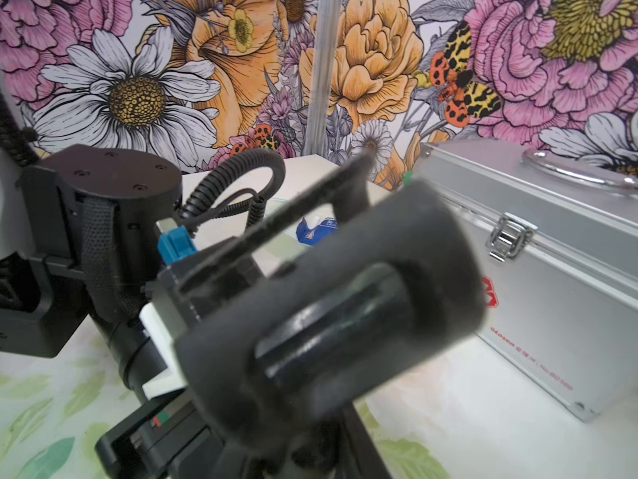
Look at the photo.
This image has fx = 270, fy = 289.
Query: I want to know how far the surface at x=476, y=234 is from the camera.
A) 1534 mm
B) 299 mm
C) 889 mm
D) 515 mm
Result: B
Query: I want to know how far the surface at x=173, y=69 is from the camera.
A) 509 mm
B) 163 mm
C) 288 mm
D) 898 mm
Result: A
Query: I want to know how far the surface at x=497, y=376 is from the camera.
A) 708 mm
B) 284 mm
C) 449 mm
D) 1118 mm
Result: B
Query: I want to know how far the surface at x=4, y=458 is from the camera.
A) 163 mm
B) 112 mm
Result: A
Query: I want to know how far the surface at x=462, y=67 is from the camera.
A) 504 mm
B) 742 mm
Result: A
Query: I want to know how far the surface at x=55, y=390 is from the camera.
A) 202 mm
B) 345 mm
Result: A
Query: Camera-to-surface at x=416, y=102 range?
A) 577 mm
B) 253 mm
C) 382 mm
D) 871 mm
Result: A
